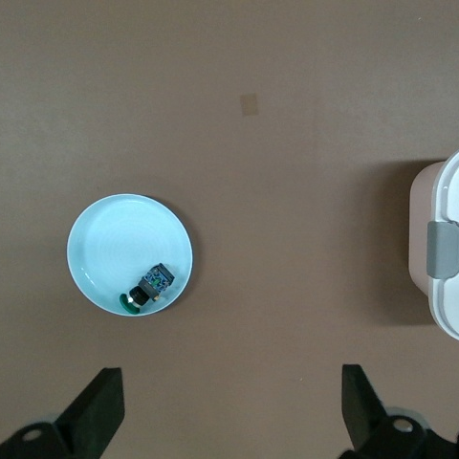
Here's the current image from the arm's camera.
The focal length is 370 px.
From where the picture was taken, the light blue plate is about 559 mm away.
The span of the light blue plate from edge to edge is 184 mm.
